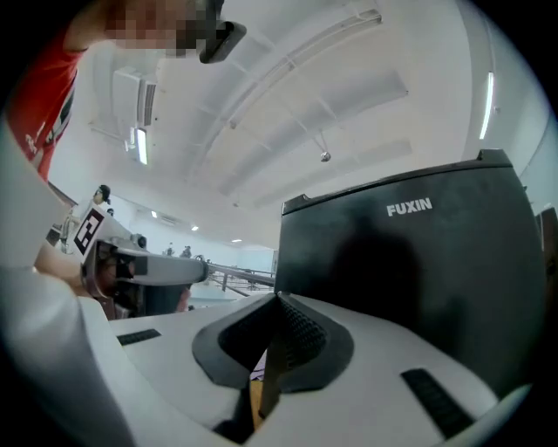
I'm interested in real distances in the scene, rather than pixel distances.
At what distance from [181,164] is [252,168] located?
2.140m

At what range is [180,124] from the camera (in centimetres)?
200.5

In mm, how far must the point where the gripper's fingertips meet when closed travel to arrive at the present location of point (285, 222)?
116

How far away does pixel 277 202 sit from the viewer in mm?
5254

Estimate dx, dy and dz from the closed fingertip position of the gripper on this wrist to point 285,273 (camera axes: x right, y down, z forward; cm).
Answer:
(1.6, 1.9, 8.1)

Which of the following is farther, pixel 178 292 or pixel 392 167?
pixel 392 167

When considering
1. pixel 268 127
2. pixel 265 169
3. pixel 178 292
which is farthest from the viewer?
pixel 265 169

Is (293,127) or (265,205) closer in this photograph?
(293,127)

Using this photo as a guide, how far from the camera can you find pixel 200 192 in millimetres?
4479

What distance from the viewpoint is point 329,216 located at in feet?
0.560

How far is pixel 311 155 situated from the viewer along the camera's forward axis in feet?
9.989

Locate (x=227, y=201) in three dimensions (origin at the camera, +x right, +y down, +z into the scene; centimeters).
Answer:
(-206.9, -96.0, 504.8)

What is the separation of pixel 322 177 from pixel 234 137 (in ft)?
8.595

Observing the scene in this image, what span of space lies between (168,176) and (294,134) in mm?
4214

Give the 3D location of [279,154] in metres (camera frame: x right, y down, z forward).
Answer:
(-0.002, -1.680, 2.936)

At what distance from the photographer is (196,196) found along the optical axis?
4461 mm

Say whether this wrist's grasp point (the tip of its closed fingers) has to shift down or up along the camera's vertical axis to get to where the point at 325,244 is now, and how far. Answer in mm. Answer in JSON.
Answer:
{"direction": "up", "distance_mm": 29}

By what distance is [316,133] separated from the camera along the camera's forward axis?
7.540 feet

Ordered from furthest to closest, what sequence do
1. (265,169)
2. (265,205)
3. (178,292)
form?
(265,205) > (265,169) > (178,292)

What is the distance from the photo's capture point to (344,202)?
0.161 metres

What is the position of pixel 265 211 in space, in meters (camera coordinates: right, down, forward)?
(-0.642, -0.613, 5.966)

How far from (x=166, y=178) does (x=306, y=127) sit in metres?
4.690

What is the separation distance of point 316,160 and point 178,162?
3913 millimetres

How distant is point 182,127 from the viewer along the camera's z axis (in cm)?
209.9

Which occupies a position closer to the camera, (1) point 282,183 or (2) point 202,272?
(2) point 202,272

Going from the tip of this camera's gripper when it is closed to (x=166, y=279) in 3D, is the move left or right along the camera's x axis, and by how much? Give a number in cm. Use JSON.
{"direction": "left", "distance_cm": 10.1}

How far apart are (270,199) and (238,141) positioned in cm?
267.9
